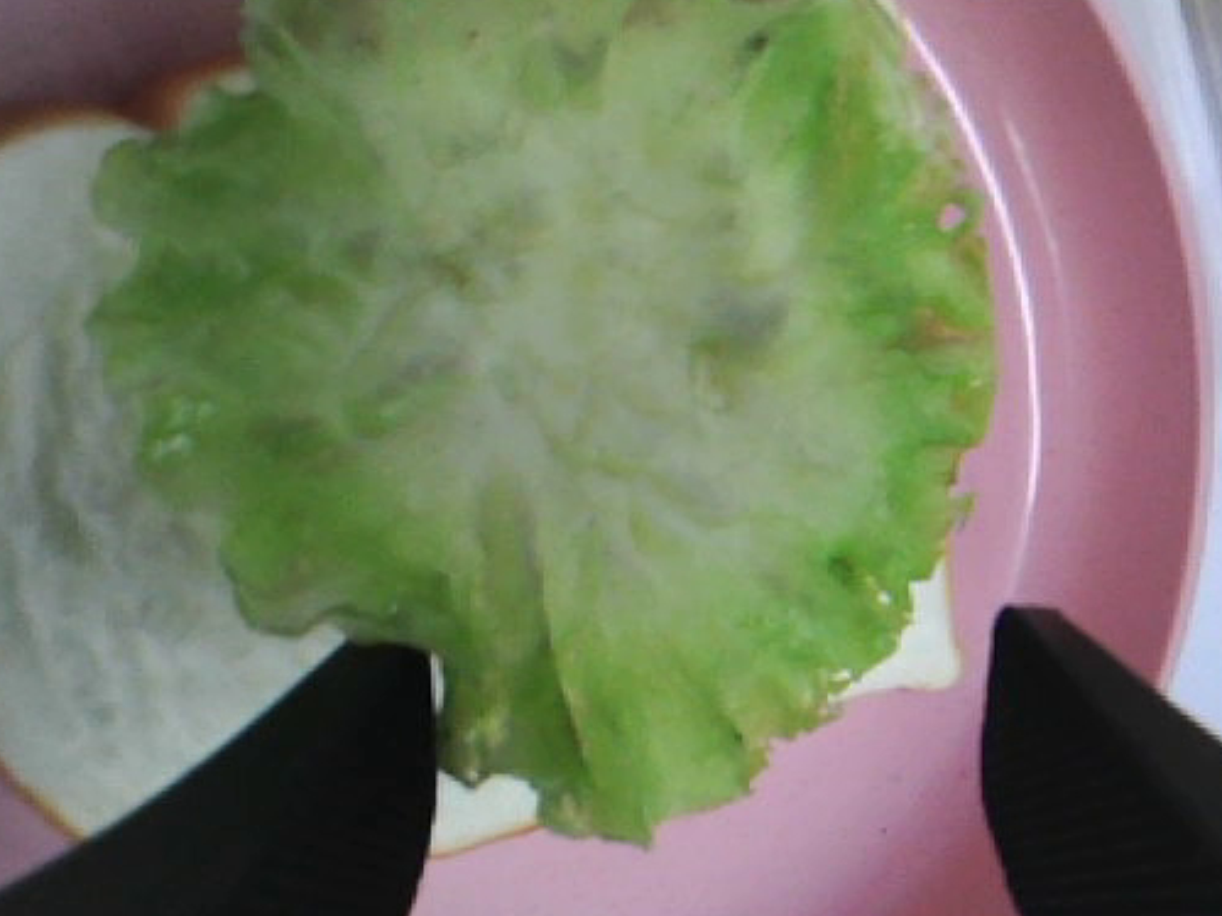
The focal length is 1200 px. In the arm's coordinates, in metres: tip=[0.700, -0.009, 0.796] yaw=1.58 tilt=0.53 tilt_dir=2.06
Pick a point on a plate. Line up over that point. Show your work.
Plate: pixel (838, 892)
Spot straight below the gripper: (580, 605)
Gap right in the image ≈ 0.054 m
Gap up in the image ≈ -0.062 m
Image right, in the arm's axes = (cos(yaw), sin(yaw)) = (cos(1.58), sin(1.58)) = (-0.009, 1.000)
Image up, in the arm's axes = (-sin(yaw), cos(yaw)) = (-1.000, -0.009)
Move = gap right × image right + gap up × image up = 0.054 × (-0.009, 1.000) + (-0.062) × (-1.000, -0.009) = (0.062, 0.055) m
New position = tip + move = (0.700, -0.009) + (0.062, 0.055) = (0.762, 0.046) m
Length of the move = √(0.062² + 0.055²) = 0.083 m
Lined up to begin with (within 0.02 m)? 0.083 ≥ 0.02, so no
